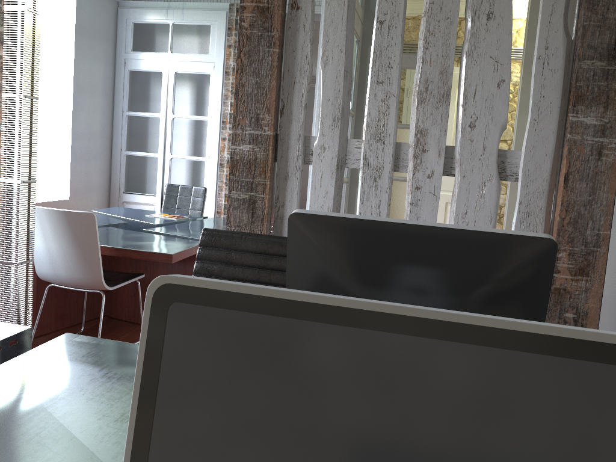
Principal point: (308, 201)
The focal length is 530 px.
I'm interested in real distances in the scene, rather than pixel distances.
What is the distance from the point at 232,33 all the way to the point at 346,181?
9.22 feet

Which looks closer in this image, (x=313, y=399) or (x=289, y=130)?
(x=313, y=399)

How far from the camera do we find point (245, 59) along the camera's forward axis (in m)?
2.16

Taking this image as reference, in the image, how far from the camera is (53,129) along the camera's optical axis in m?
5.25

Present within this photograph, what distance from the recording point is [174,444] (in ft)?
1.42

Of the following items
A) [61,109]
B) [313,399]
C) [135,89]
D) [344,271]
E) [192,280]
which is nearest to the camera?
[313,399]

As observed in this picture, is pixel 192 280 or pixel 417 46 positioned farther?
pixel 417 46

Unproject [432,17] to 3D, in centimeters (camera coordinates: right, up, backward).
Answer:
(47, 70, -203)

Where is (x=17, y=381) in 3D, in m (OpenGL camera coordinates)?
(-0.69, -0.43, -1.27)

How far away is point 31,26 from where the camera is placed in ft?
8.12

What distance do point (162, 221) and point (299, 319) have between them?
4222 mm

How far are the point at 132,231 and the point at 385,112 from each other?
7.92ft

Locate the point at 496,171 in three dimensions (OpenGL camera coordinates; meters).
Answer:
(0.72, 0.11, -2.02)

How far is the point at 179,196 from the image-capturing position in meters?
5.13

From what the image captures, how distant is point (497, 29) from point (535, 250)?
132cm

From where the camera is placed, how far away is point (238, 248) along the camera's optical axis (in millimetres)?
1906

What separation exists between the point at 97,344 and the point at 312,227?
34.7 inches

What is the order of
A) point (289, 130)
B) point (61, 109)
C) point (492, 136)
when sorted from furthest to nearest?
point (61, 109), point (289, 130), point (492, 136)

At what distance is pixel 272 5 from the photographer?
2116 mm

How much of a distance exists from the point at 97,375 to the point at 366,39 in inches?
109

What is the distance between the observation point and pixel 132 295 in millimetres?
3847

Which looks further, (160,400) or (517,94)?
(517,94)

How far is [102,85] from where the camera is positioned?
5626mm
